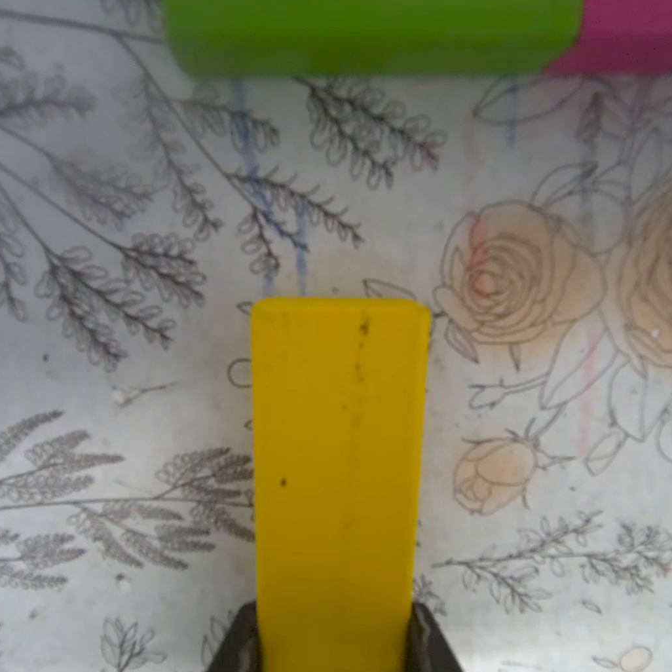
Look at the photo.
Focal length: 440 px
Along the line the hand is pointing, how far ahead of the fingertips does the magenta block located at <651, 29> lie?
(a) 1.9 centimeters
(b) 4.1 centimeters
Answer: (a)
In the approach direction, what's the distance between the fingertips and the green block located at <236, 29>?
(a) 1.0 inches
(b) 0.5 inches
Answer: (b)
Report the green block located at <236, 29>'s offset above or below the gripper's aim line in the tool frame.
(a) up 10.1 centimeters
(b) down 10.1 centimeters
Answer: (a)
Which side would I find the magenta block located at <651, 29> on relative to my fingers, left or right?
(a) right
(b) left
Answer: (a)
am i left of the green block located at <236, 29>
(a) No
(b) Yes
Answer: (a)
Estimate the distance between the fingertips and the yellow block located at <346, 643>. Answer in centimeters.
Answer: 1.1 centimeters
